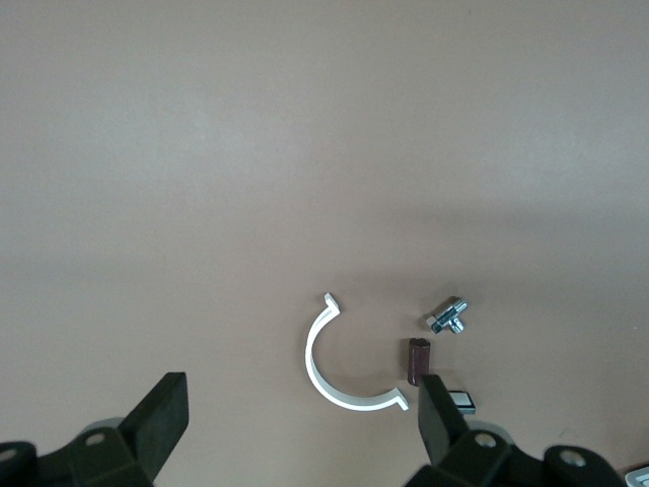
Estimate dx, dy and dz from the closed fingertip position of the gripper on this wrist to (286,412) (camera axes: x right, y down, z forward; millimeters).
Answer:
(-51, 184, 421)

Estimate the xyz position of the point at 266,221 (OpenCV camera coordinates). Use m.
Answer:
(-0.083, -0.036, 0.534)

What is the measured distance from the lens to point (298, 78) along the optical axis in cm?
50.0

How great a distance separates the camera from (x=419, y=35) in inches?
19.23

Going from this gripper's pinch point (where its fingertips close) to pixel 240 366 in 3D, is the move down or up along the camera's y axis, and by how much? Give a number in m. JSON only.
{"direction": "down", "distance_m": 0.112}

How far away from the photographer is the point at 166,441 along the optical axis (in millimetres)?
135

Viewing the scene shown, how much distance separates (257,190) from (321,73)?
0.562 ft

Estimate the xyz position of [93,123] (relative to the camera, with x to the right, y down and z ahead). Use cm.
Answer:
(-30.9, -16.4, 51.4)

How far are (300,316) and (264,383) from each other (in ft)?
0.39

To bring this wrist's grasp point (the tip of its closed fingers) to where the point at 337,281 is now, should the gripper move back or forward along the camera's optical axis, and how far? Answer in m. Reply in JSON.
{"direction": "forward", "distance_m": 0.384}

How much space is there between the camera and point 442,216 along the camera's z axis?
529 mm

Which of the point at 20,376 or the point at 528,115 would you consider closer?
the point at 528,115

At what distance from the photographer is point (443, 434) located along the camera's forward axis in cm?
11.6

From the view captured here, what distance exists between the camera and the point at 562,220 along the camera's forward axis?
527 millimetres

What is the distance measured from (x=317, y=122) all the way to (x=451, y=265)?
10.39 inches

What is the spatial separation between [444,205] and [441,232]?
0.122 ft

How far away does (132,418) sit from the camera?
11.9 centimetres

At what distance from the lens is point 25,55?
0.50 m

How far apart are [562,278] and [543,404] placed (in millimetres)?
192

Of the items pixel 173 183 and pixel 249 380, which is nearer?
pixel 173 183

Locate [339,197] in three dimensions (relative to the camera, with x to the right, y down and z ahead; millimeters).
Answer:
(15, -68, 527)

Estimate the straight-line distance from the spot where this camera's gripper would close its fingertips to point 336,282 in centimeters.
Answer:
38.5

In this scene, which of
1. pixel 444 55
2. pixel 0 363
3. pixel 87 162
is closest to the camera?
pixel 444 55

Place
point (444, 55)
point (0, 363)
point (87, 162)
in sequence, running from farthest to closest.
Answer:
1. point (0, 363)
2. point (87, 162)
3. point (444, 55)

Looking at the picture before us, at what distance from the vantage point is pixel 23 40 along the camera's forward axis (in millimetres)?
497

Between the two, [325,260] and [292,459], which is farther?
[292,459]

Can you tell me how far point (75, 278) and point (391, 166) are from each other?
1.538 ft
